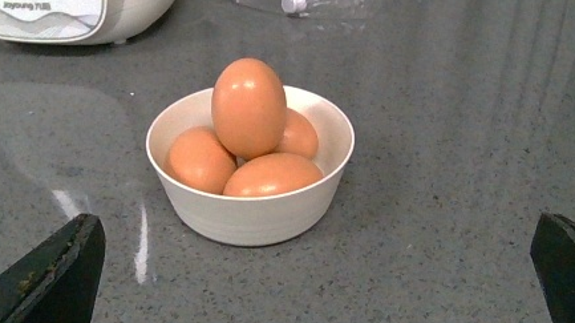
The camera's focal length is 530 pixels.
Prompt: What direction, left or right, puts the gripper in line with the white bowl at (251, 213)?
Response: Pretty sure it's left.

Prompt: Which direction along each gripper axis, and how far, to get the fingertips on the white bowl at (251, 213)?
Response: Go 1.5 centimeters to the left, 10.6 centimeters down and 12.7 centimeters forward.

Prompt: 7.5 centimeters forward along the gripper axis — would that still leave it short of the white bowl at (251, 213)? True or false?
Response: true

